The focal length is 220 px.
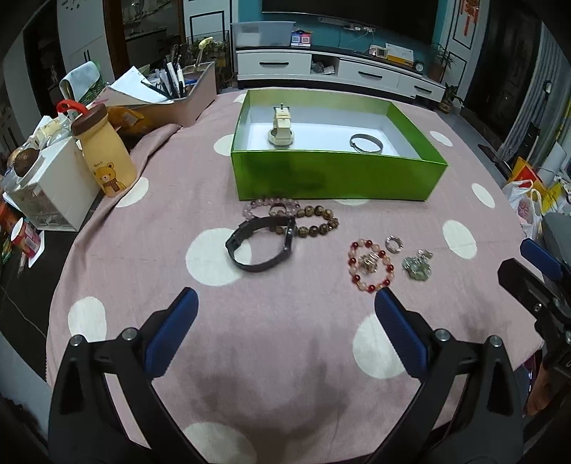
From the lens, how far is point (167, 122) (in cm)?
36.9

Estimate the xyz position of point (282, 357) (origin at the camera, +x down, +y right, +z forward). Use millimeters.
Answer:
(114, -2, 167)

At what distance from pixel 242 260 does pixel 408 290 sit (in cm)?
18.2

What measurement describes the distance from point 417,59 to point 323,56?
1082 millimetres

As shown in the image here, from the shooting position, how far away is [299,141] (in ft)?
1.149

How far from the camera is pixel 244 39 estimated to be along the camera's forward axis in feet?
4.026

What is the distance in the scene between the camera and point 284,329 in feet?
0.597

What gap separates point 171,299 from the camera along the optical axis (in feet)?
0.624

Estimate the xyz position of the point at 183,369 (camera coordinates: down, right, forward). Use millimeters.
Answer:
(130, -92, 151)

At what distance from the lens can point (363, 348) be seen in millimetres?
171

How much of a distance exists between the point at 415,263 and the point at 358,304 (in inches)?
3.39

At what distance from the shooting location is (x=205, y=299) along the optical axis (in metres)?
0.194

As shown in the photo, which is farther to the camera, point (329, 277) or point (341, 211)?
point (341, 211)

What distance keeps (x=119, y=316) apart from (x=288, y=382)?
18.5cm

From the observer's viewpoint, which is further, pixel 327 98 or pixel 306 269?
pixel 327 98

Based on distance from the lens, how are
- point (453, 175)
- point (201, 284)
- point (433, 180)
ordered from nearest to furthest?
point (201, 284) < point (433, 180) < point (453, 175)

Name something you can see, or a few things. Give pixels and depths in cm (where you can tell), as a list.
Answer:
- pale pink bead bracelet (250, 211)
- cream watch (281, 129): 29.0 cm
- red-and-pink bead bracelet (371, 266)
- pink dotted tablecloth (286, 339): 17.7 cm
- green box (335, 178): 24.6 cm
- black watch (262, 243): 23.5 cm

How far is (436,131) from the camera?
45.2cm
